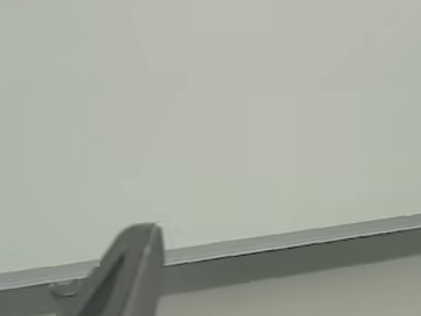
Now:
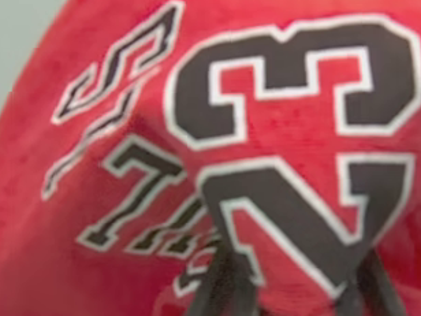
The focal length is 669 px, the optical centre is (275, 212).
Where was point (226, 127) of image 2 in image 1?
moved
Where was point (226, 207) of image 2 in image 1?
moved
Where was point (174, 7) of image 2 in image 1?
out of view
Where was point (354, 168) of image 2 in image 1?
out of view
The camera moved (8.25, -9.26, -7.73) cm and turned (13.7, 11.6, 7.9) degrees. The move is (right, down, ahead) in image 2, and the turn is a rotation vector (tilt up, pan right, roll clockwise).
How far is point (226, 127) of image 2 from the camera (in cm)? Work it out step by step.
In image 1: it moved, so can't triangulate
Depth by eye: about 8.4 cm
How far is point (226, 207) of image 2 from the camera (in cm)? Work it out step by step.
In image 1: it moved, so can't triangulate
Depth by eye: about 8.3 cm
